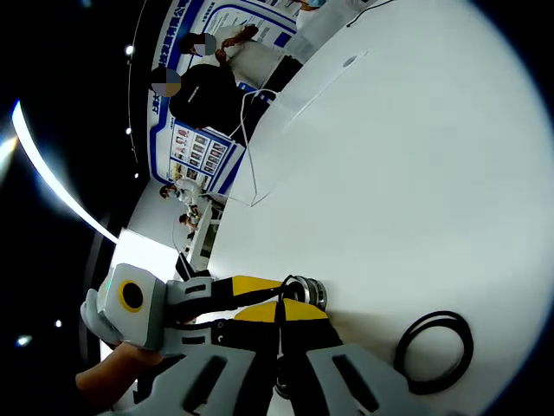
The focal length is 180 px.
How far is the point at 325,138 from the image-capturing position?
23.4 cm

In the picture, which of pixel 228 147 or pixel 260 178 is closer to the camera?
pixel 260 178

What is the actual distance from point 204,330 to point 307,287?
0.093 m

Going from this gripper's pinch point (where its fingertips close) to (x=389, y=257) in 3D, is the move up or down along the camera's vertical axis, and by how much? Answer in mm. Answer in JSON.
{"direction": "up", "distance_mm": 34}

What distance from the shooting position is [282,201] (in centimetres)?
28.0

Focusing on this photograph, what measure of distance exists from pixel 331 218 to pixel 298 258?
56mm

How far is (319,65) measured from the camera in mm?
446

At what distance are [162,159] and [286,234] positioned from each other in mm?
3868

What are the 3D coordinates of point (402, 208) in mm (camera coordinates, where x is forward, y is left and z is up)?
(103, -82, 4)

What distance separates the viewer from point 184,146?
272.5cm

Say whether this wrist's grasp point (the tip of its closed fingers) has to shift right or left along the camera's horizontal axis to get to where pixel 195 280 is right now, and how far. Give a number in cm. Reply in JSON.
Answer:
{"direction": "left", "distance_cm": 9.0}

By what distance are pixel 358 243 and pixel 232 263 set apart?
31.6cm

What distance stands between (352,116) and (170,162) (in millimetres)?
3804

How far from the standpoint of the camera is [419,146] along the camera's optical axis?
102 mm

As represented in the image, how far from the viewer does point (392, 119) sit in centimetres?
13.3

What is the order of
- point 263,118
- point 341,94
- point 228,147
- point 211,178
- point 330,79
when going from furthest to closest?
point 211,178 > point 228,147 > point 263,118 > point 330,79 > point 341,94

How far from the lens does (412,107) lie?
0.369 ft

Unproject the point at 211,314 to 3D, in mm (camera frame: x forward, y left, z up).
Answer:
(393, 175, -251)

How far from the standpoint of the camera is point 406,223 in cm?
9.8

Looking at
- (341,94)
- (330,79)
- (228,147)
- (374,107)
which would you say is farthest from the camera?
(228,147)

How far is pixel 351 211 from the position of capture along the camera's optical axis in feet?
0.485

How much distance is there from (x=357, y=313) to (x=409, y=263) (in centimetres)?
4.8

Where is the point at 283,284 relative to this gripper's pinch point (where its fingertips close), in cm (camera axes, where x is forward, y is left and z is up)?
(2.1, 0.2, 0.3)

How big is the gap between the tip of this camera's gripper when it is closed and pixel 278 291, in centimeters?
2.0

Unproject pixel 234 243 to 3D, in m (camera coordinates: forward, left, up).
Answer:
(0.434, 0.113, -0.069)

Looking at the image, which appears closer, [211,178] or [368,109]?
[368,109]

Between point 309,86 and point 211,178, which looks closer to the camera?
point 309,86
